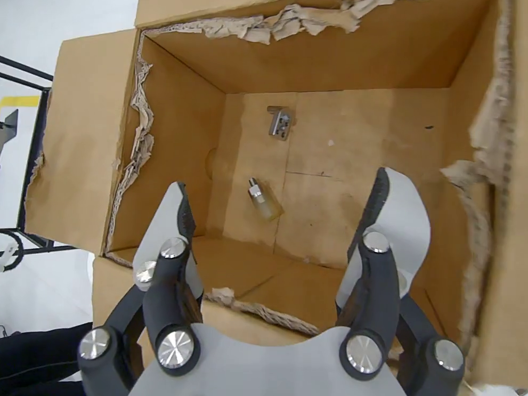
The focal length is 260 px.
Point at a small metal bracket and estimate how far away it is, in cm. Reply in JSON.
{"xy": [278, 122], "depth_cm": 31.9}
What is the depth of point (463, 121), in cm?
19.5
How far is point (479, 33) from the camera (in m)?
0.173
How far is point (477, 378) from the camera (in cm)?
12.5
